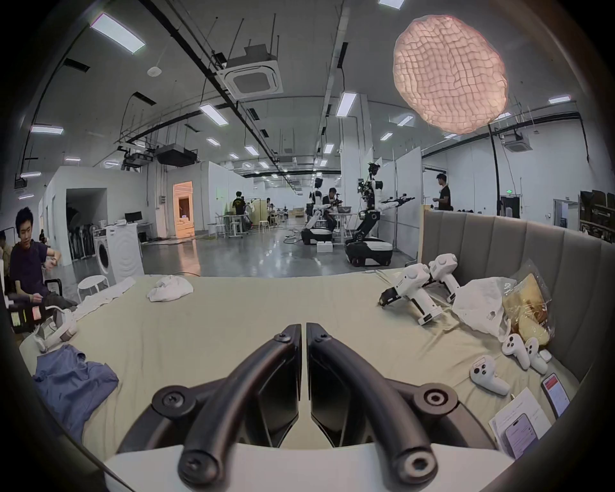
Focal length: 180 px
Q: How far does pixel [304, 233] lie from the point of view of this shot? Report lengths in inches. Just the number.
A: 163.7
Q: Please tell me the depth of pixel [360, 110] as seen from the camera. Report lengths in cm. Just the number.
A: 499.1
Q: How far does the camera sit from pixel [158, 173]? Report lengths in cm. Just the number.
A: 529.9
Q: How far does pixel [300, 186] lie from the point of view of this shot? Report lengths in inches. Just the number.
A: 275.1
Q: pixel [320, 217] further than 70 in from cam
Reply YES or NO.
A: YES
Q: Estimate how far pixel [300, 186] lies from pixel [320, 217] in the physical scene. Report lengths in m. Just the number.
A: 3.257
